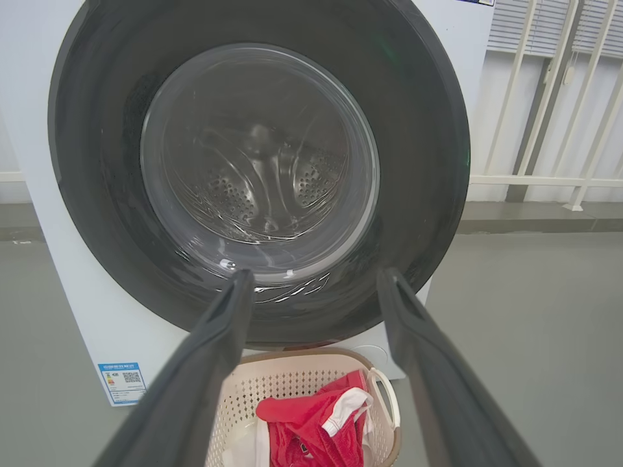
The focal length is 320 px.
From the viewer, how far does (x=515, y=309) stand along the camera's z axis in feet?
3.31

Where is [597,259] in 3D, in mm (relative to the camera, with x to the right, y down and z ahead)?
(1333, 121, 1400)

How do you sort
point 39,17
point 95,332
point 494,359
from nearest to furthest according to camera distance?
point 39,17 < point 95,332 < point 494,359

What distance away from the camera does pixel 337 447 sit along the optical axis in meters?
0.48

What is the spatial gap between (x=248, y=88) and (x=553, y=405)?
89.6 centimetres

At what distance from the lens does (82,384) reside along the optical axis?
60.8cm

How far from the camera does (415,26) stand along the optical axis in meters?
0.35

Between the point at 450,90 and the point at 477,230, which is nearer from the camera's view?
the point at 450,90

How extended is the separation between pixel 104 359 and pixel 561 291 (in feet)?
4.70

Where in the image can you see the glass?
[257, 148]

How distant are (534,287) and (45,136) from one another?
142.7 centimetres

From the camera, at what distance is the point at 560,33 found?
1.22 m

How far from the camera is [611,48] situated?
1.25m

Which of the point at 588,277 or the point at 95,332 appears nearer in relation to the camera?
the point at 95,332

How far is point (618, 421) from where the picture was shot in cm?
63.6

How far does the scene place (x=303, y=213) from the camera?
1.719 ft

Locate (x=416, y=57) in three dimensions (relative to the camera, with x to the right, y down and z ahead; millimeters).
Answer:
(122, -204, 368)

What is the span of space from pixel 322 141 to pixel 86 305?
0.45 metres
